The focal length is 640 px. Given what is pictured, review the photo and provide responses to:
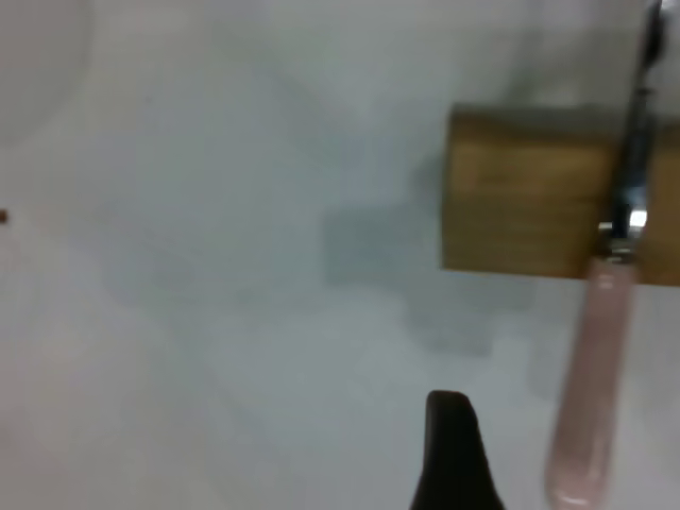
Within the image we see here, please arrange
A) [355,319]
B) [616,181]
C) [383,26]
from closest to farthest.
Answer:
[616,181], [383,26], [355,319]

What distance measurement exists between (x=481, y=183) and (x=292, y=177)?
0.07 meters

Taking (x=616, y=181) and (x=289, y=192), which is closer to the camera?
(x=616, y=181)

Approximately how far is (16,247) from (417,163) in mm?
141

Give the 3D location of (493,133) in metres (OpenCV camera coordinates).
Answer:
(0.039, -0.031, 0.159)

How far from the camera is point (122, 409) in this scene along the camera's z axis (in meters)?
0.24

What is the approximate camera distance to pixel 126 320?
0.23m

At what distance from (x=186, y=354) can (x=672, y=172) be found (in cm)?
16.3

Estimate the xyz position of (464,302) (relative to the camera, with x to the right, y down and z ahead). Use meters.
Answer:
(0.042, 0.014, 0.210)

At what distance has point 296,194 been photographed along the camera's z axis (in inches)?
8.06

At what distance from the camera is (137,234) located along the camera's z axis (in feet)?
0.71

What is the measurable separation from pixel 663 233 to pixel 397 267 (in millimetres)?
79

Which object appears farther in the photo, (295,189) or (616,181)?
(295,189)

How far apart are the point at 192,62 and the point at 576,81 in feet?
0.36

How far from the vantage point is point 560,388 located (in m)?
0.22

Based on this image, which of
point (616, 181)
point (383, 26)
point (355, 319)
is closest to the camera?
point (616, 181)

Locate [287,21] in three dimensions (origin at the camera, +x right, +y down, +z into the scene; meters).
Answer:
(-0.013, -0.069, 0.187)

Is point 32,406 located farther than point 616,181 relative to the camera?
Yes

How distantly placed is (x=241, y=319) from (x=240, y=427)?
0.04 metres

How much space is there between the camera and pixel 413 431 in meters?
0.23

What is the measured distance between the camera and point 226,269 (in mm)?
218

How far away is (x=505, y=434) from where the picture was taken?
0.738 ft

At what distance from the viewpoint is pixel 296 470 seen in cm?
24.4
